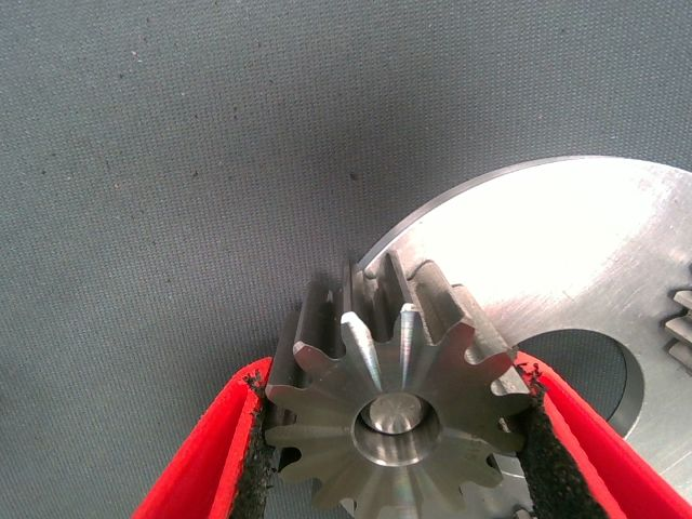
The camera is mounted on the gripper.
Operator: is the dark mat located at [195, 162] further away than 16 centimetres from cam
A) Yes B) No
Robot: B
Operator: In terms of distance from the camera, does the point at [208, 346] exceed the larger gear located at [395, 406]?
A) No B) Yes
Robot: B
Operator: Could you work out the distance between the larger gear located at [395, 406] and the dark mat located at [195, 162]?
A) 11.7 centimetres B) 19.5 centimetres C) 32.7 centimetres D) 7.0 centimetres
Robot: D
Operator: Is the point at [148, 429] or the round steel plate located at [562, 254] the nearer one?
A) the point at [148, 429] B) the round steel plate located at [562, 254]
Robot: B
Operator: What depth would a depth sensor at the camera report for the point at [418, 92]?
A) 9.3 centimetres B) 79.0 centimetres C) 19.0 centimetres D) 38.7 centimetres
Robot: A
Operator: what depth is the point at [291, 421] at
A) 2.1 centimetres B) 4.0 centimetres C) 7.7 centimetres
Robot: C
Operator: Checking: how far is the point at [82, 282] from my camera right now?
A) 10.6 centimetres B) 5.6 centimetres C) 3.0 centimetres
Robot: A
